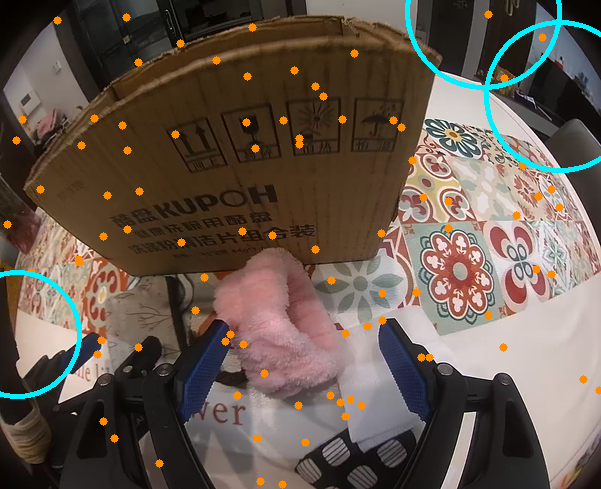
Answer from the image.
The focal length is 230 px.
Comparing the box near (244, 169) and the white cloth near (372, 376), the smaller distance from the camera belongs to the box.
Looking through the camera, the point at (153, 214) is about 4in away.
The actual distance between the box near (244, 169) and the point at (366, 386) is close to 5in.
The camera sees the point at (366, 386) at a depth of 5in.
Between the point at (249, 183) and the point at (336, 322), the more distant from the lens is the point at (336, 322).
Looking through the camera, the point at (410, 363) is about 3in away.
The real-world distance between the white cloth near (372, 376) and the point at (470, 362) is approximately 4in.
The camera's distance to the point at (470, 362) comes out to 5in.
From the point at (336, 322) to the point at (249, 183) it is 5in.
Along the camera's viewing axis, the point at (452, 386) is 2in out.
